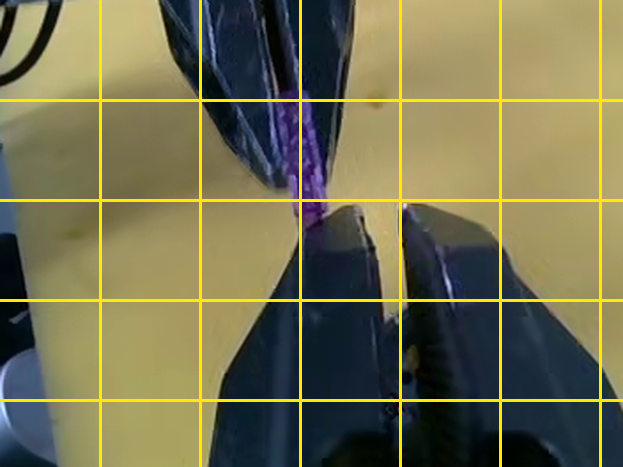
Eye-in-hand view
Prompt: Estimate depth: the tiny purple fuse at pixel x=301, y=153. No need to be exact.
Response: ~10 cm

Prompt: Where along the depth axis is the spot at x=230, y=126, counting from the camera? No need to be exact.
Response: ~11 cm

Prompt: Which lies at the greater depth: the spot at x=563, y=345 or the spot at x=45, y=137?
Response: the spot at x=45, y=137

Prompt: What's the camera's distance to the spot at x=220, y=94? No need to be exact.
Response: ~11 cm

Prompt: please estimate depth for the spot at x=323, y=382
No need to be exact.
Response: ~6 cm

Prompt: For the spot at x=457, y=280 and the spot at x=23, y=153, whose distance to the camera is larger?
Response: the spot at x=23, y=153

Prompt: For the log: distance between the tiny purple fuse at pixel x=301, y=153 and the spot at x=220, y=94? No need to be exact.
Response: ~2 cm

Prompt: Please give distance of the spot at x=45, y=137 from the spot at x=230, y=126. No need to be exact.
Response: ~28 cm

